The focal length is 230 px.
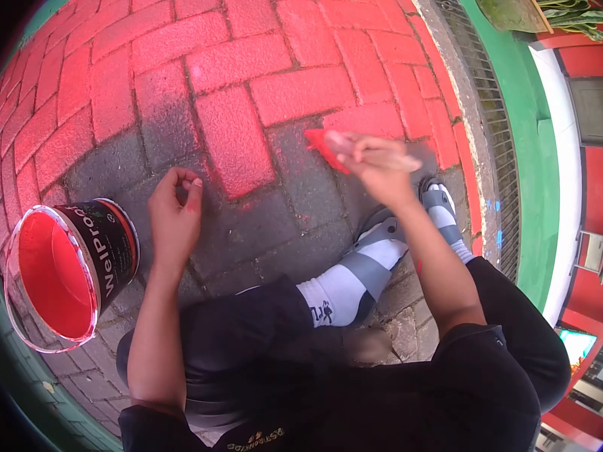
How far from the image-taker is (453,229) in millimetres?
474

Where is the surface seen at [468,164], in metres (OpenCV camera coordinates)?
(0.518, -0.196, 0.568)

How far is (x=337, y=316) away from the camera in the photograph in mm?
397

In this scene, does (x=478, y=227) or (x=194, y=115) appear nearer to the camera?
(x=194, y=115)

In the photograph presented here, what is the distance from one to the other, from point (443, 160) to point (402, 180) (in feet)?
1.18

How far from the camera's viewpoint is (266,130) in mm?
391

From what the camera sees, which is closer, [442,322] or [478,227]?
[442,322]

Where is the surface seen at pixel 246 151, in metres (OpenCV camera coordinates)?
(-0.098, -0.128, 0.382)

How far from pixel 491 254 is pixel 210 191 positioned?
0.99 m

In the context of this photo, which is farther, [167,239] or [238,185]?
[238,185]

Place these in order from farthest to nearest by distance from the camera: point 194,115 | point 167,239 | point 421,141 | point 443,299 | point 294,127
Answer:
point 421,141 → point 294,127 → point 194,115 → point 443,299 → point 167,239

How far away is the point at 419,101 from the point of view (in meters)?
0.48

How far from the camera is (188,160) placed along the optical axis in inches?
13.89

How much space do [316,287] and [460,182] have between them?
0.53m

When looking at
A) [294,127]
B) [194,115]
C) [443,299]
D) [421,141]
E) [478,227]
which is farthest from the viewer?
[478,227]

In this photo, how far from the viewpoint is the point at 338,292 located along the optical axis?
383mm

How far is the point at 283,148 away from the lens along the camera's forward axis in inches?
15.93

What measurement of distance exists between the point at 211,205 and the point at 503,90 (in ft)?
4.03

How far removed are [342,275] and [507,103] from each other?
1084mm

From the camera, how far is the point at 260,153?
0.39 metres

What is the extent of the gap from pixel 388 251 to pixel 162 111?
0.48 meters

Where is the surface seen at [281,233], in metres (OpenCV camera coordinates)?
(-0.037, 0.014, 0.426)

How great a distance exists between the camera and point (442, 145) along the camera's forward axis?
0.52 metres
